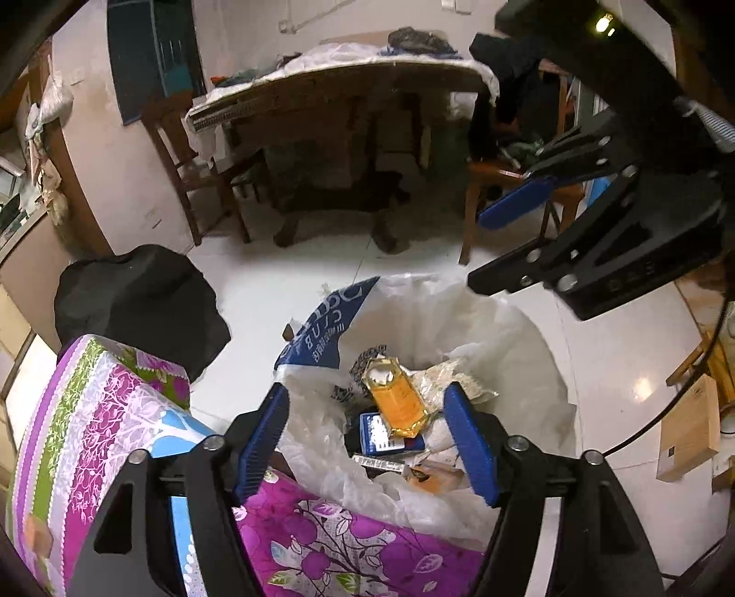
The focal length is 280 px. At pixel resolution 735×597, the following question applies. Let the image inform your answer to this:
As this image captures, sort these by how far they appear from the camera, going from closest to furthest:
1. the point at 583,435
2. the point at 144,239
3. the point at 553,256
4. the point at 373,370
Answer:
the point at 553,256 < the point at 373,370 < the point at 583,435 < the point at 144,239

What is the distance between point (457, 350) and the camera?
0.309m

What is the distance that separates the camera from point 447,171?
4.288ft

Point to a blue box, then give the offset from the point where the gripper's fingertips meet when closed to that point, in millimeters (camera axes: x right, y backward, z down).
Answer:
[381,432], offset (17, -160, 96)

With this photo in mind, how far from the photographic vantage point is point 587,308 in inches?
2.88

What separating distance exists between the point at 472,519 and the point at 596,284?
13.5 cm

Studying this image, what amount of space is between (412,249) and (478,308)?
886 millimetres

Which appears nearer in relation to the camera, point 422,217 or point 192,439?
point 192,439

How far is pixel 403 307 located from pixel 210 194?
66.92 inches

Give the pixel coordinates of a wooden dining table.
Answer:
(349, 92)

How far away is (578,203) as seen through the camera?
2.060 ft

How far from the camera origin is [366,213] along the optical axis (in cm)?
102.2

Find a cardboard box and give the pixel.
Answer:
(689,427)

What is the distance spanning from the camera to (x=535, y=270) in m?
0.098

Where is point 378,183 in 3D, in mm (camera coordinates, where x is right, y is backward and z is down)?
(54, -1190, -589)

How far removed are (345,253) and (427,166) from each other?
2.291 ft

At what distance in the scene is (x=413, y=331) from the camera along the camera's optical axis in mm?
317

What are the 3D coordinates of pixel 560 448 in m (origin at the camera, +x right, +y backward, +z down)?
(0.131, -0.141, 0.091)

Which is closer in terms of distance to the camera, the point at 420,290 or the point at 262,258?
the point at 420,290

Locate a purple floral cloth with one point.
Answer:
(101, 413)

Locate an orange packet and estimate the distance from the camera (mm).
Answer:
[398,404], 280 mm

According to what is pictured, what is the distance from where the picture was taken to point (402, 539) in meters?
0.118
